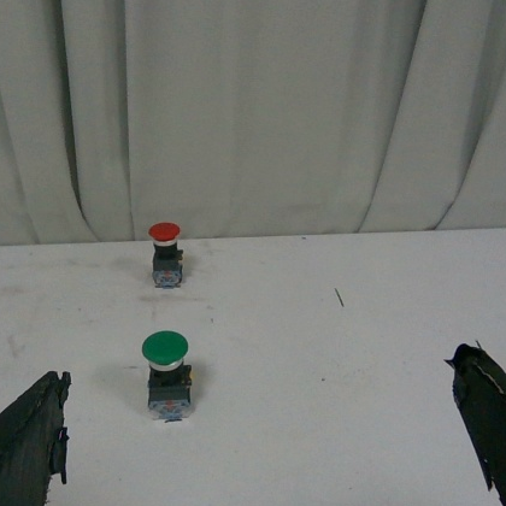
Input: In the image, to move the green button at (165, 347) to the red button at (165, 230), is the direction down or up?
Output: up
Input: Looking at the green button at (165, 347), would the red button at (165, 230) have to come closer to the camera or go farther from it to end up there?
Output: closer
